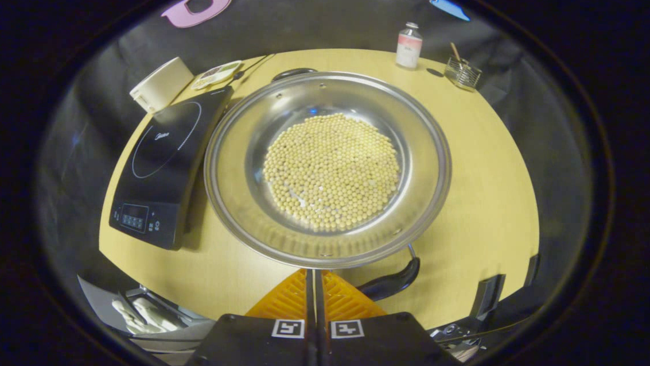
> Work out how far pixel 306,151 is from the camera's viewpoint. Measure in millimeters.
269 millimeters
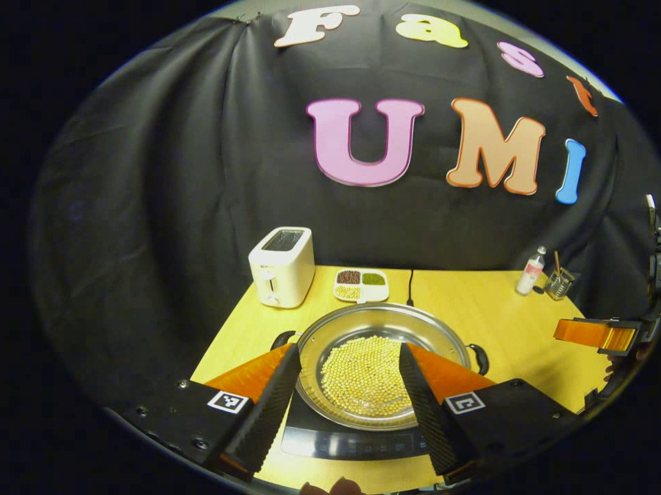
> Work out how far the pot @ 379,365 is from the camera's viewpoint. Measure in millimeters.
315 millimeters
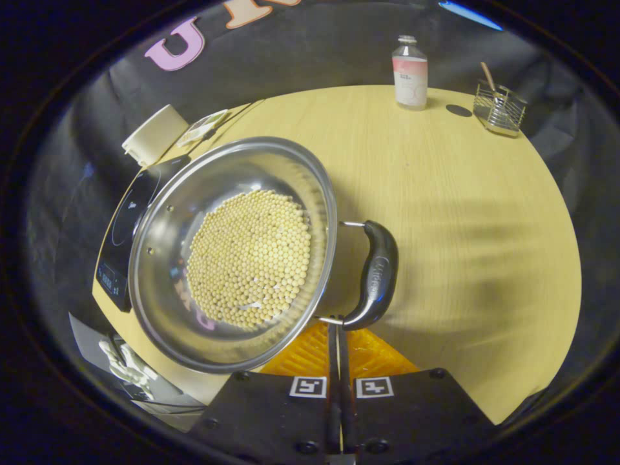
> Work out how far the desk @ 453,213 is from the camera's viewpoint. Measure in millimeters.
188 millimeters
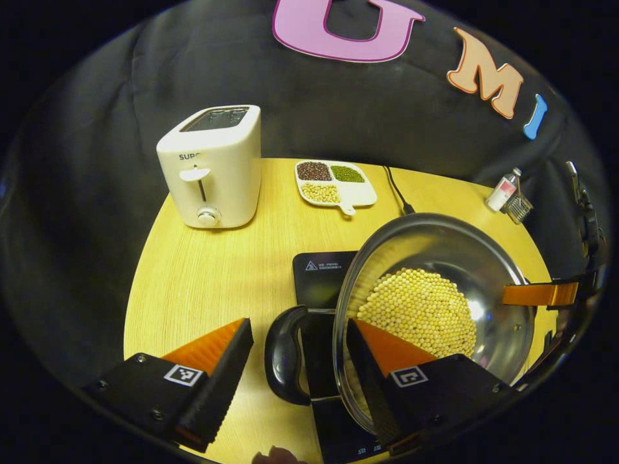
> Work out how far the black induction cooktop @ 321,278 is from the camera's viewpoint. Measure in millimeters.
213 millimeters
